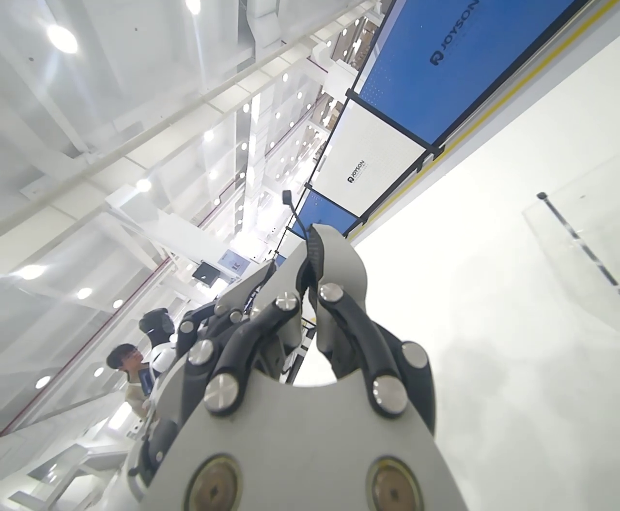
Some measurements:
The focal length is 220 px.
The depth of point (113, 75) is 2.98 m.
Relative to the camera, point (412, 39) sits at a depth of 1.60 m.
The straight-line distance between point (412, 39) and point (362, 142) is 0.85 m.
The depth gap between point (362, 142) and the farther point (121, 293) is 2.41 m.
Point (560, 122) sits 0.25 m from the camera.
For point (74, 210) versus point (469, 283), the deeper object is point (74, 210).
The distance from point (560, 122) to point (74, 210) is 4.56 m.
